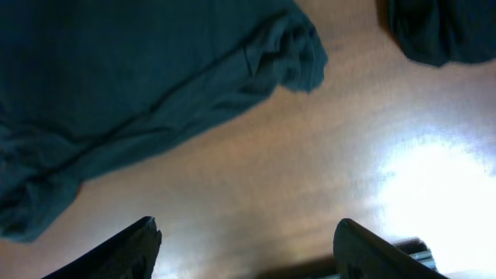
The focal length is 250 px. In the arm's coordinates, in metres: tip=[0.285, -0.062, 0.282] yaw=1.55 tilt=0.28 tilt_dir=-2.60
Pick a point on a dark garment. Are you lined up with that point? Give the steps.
Dark garment: at (129, 72)
Spot straight below the gripper: (276, 124)
Offset right in the picture ≈ -0.234 m
Offset up in the picture ≈ 0.077 m
Picture right, in the arm's axes = (cos(yaw), sin(yaw)) = (cos(1.55), sin(1.55)) = (0.021, 1.000)
Picture up, in the arm's axes = (-sin(yaw), cos(yaw)) = (-1.000, 0.021)
Move = offset right × picture right + offset up × picture up = -0.234 × (0.021, 1.000) + 0.077 × (-1.000, 0.021) = (-0.082, -0.232) m
New position = tip + move = (0.285, -0.062) + (-0.082, -0.232) = (0.203, -0.294) m
Distance to move = √((-0.082)² + (-0.232)²) = 0.246 m
Lined up (within 0.02 m)? 0.246 ≥ 0.02, so no
